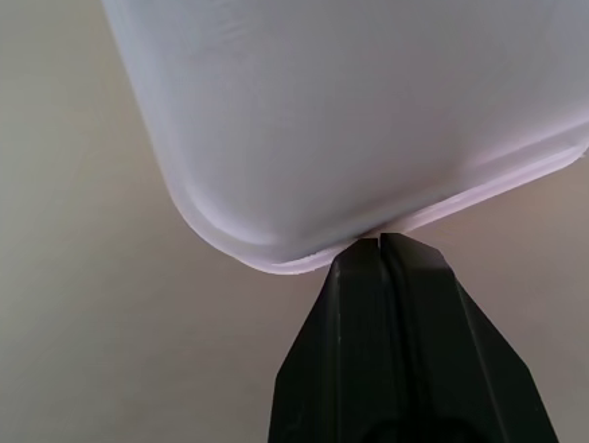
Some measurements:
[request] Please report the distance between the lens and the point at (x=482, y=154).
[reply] The scene depth at the point at (x=482, y=154) is 8.5 cm.
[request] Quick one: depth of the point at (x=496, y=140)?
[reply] From the viewpoint of this photo, the point at (x=496, y=140) is 8.5 cm away.
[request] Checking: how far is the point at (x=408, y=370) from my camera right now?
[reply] The z-distance from the camera to the point at (x=408, y=370) is 6.2 cm.
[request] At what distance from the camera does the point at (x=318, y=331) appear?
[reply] Measured from the camera, the point at (x=318, y=331) is 7.1 cm away.
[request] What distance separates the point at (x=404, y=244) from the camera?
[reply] Relative to the camera, the point at (x=404, y=244) sits at a depth of 7.5 cm.
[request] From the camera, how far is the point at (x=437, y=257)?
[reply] The point at (x=437, y=257) appears at a camera distance of 7.7 cm.
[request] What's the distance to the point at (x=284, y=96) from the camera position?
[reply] In this image, the depth of the point at (x=284, y=96) is roughly 8.8 cm.
